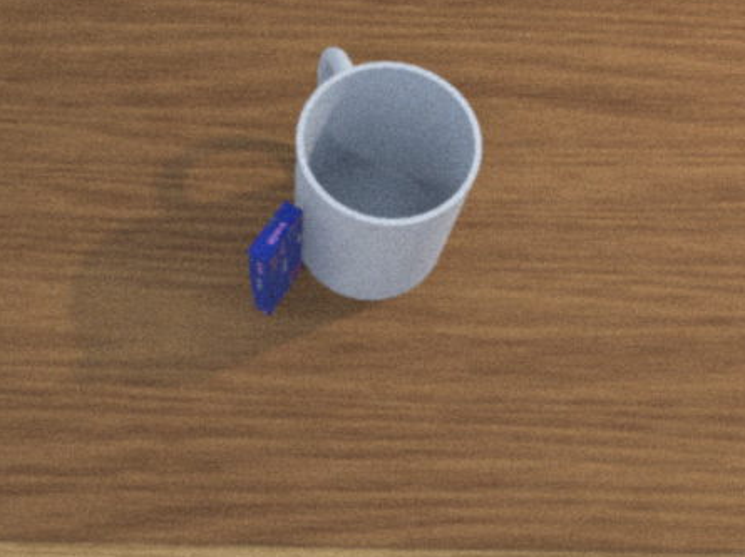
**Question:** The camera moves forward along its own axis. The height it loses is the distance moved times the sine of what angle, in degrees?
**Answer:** 68°

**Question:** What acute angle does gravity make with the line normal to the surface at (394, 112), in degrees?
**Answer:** 90°

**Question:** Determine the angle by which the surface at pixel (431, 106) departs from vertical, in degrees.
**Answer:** 0°

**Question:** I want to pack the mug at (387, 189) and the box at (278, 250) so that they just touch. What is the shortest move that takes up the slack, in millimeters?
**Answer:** 5 millimetres

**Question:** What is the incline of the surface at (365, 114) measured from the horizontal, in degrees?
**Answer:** 90°

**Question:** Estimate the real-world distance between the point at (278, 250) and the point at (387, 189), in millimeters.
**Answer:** 118 millimetres

